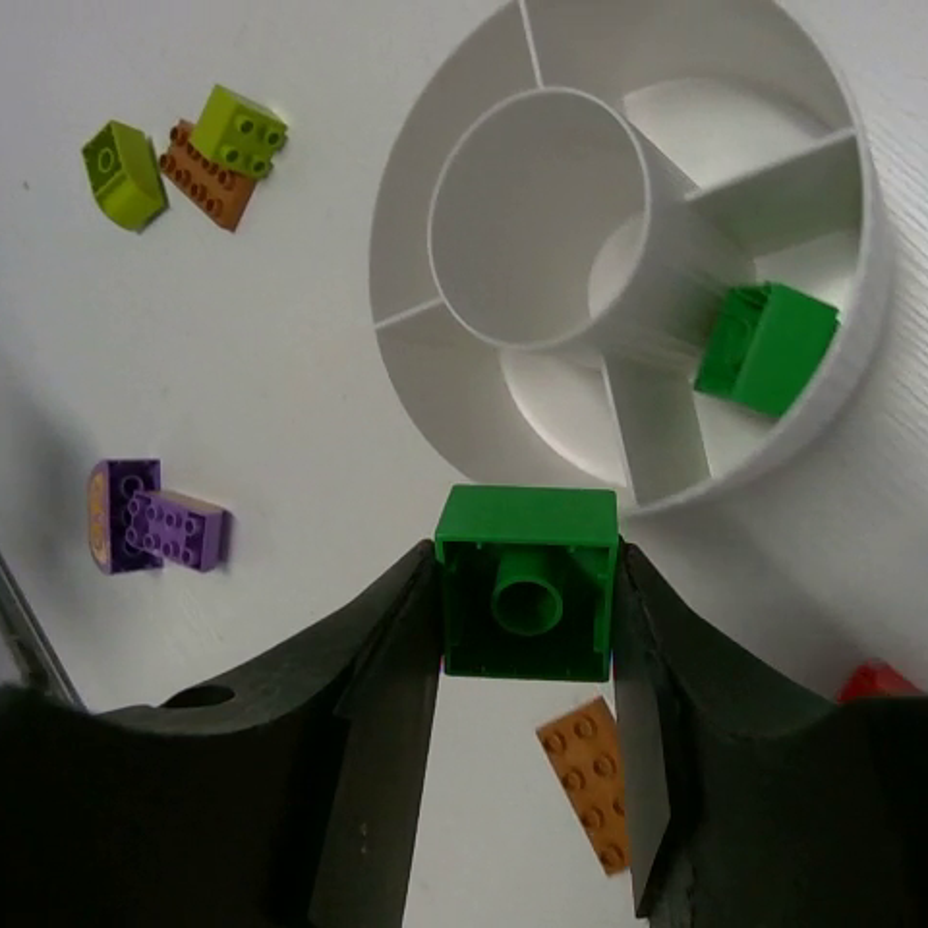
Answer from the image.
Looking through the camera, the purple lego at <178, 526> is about 40.1 centimetres away.
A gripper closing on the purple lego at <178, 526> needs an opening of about 3.6 centimetres.
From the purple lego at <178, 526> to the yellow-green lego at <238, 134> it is 20.2 centimetres.
